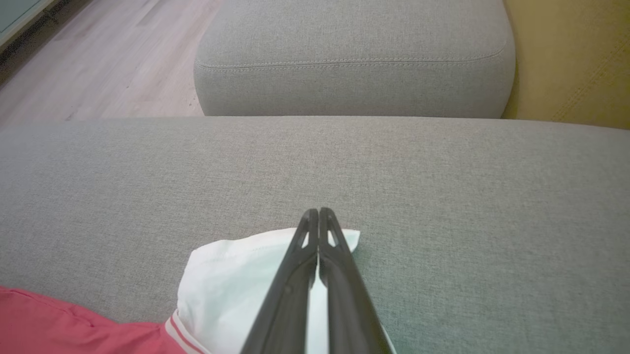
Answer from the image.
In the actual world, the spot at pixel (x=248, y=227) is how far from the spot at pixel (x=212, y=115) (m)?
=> 0.365
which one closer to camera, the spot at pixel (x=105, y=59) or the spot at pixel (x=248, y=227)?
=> spot at pixel (x=248, y=227)
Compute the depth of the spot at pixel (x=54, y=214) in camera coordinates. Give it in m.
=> 0.255
